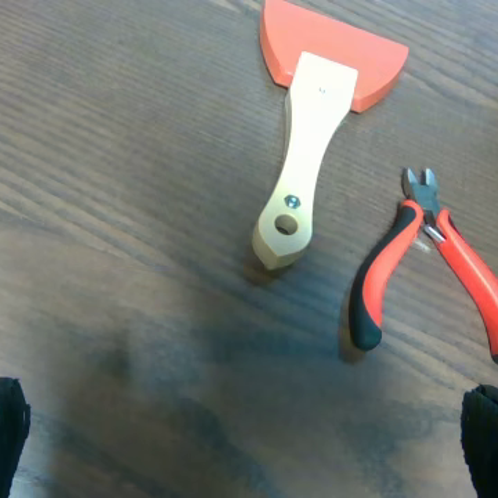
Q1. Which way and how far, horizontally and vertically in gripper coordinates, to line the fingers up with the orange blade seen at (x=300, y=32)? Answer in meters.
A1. 0.03 meters to the right and 0.07 meters up

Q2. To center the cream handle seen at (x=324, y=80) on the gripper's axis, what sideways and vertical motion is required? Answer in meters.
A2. 0.04 meters to the right and 0.05 meters up

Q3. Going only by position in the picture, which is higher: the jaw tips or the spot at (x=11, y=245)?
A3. the spot at (x=11, y=245)

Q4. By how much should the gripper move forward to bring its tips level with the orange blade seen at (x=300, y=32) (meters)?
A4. 0.22 meters

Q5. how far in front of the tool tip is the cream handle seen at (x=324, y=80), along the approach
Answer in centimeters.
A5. 19 centimeters

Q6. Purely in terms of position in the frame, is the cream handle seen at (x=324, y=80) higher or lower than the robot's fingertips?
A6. higher

